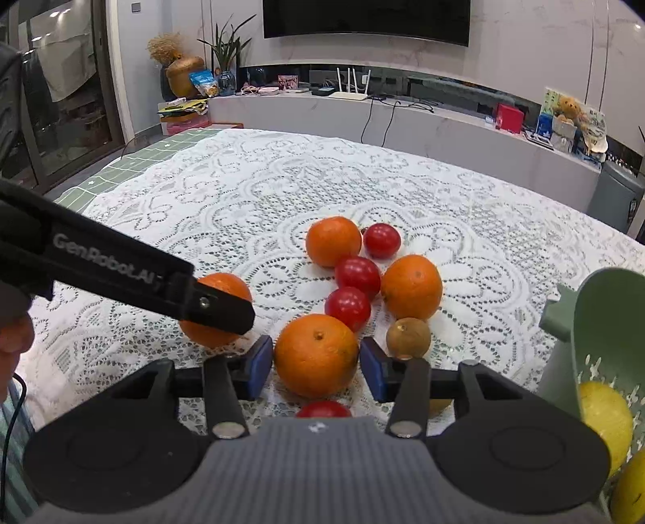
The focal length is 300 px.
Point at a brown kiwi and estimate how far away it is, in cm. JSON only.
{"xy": [408, 337], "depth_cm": 17.3}
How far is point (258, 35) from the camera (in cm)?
154.3
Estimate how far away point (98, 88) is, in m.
1.74
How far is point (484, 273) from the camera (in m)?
0.24
